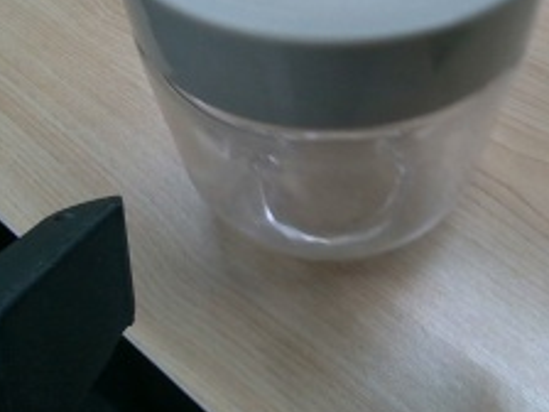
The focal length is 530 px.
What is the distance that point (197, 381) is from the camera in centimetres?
13.7

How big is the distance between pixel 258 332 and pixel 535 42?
0.456 feet

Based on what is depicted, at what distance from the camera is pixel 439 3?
0.07 metres

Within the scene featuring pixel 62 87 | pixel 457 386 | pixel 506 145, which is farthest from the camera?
pixel 62 87

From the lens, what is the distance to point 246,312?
0.14m

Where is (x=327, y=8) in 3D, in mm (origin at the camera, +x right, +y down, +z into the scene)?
(9, -32, 84)

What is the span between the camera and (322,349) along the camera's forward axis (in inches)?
5.42

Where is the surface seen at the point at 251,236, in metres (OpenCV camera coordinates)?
(-0.006, 0.009, 0.155)

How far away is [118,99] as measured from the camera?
185mm

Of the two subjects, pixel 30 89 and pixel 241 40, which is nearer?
pixel 241 40

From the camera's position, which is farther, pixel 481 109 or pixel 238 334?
pixel 481 109

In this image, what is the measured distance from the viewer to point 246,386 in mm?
135

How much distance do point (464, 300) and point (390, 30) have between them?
3.64 inches

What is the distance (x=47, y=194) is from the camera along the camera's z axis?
0.555 feet

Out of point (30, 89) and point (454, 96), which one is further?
point (30, 89)

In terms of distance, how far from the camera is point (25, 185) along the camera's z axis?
0.17 metres

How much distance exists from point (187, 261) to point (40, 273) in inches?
3.30

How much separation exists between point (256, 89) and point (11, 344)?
4.6cm

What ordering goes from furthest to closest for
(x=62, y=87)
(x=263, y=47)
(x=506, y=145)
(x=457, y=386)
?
(x=62, y=87), (x=506, y=145), (x=457, y=386), (x=263, y=47)

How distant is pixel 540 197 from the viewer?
0.15 metres

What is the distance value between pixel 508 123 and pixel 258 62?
0.393 ft

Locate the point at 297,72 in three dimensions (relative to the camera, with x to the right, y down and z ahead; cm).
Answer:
(0.3, -1.9, 7.5)

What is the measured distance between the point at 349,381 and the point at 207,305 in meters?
0.04
